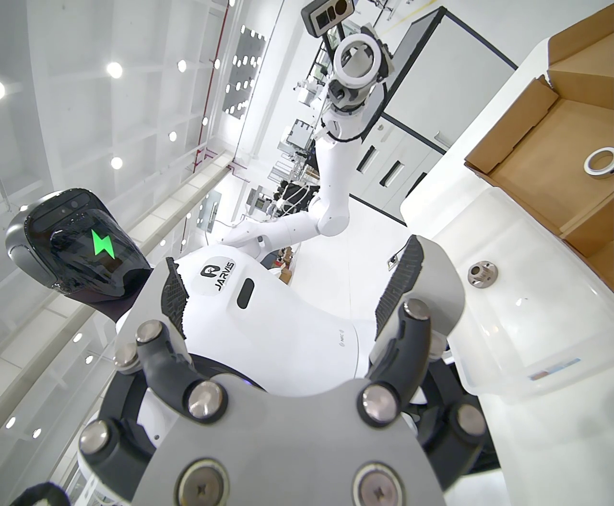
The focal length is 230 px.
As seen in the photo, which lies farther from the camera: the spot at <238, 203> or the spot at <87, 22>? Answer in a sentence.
Seen from the camera, of the spot at <238, 203> and the spot at <87, 22> the further one is the spot at <238, 203>.

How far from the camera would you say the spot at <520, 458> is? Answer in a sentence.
The spot at <520, 458> sits 0.26m from the camera.

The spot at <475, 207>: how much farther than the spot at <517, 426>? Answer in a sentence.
The extra depth of the spot at <475, 207> over the spot at <517, 426> is 0.23m.

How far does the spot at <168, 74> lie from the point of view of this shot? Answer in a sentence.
The picture puts the spot at <168, 74> at a depth of 4.16m.

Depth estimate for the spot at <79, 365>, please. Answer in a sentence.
Seen from the camera, the spot at <79, 365> lies at a depth of 3.85m.

